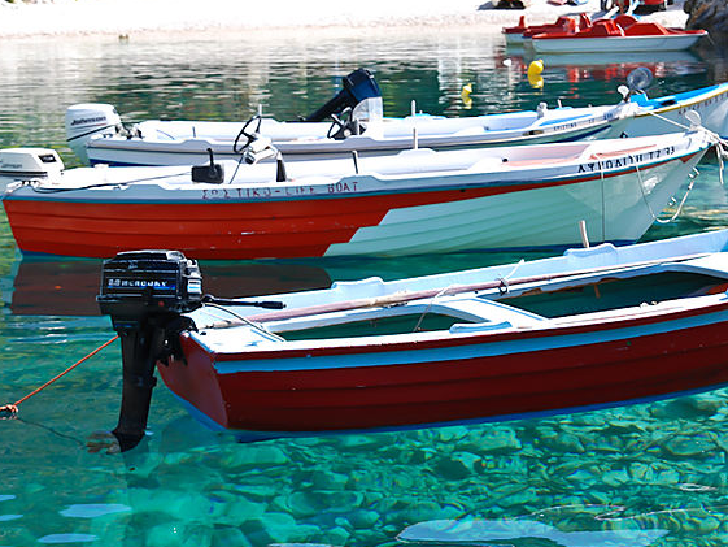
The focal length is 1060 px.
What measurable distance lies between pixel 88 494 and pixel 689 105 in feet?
34.9

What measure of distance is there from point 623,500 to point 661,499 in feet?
0.70

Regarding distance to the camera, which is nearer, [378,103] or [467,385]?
[467,385]

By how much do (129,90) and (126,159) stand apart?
14326 millimetres

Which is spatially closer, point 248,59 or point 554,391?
point 554,391

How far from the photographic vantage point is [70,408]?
7.59 metres

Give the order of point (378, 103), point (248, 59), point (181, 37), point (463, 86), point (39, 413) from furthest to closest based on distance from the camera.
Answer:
point (181, 37) → point (248, 59) → point (463, 86) → point (378, 103) → point (39, 413)

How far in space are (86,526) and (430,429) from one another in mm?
2247

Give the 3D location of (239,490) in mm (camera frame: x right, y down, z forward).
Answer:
(-743, 1296, 6381)

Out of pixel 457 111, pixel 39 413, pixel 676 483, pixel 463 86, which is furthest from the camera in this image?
pixel 463 86

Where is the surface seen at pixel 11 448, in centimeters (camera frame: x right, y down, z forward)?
(-229, 114, 700)

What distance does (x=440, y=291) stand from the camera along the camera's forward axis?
24.2ft

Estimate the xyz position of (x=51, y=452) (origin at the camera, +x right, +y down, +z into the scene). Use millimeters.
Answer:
(-2006, 1150, 6905)

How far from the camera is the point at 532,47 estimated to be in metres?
32.1

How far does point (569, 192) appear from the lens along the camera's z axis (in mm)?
10381

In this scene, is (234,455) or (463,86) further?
(463,86)

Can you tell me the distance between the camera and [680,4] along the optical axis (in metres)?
41.8

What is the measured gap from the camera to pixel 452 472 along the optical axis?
6.47m

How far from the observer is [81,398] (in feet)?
25.5

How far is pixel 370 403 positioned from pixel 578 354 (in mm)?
1363

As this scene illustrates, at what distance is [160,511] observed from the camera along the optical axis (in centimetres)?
619

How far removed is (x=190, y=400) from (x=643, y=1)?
36200 mm

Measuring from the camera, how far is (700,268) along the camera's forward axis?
25.3ft
